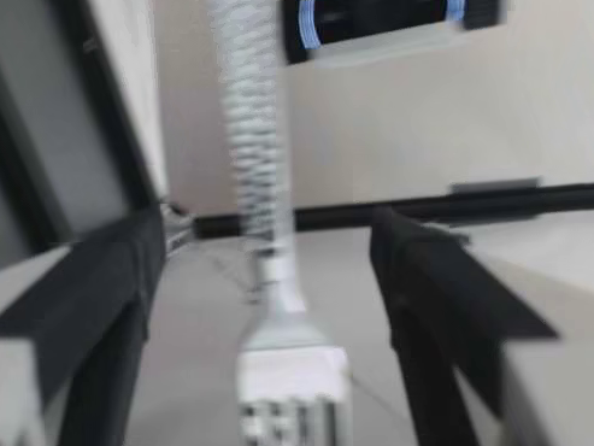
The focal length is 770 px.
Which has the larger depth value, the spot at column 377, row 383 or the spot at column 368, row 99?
The spot at column 368, row 99

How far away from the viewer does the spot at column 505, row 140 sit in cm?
77.5 cm

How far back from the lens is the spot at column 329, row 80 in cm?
80.5 cm

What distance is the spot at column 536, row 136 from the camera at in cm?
76.9 cm

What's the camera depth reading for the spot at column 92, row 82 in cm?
71.6 cm

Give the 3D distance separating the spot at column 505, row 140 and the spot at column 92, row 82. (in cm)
40.7 cm

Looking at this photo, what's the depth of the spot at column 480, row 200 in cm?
77.0 cm

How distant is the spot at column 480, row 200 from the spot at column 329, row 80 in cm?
19.8 cm

